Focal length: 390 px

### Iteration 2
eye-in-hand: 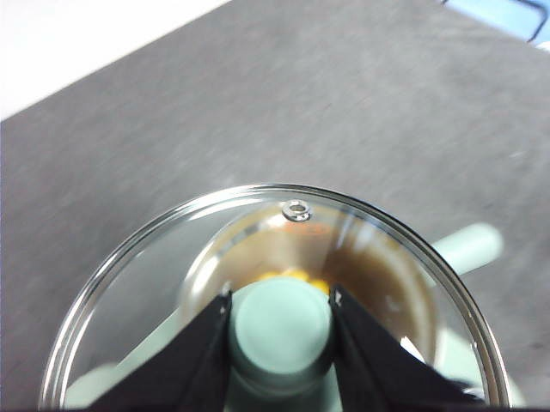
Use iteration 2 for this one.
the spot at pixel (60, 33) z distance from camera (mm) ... 491
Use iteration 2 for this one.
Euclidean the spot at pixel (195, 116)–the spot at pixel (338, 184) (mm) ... 211

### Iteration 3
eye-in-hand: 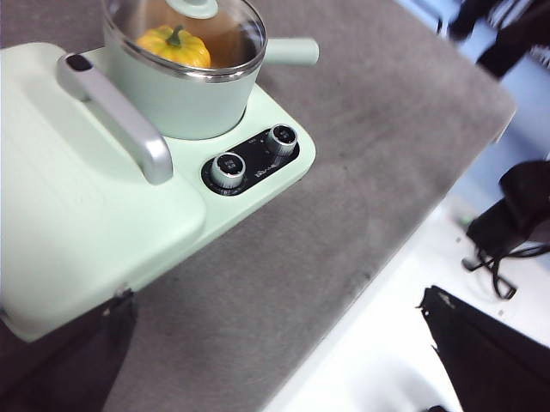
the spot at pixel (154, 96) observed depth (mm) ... 361
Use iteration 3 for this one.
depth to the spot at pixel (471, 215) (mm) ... 585
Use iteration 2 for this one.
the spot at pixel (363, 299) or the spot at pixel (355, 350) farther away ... spot at pixel (363, 299)
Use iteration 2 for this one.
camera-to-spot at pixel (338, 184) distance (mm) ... 468
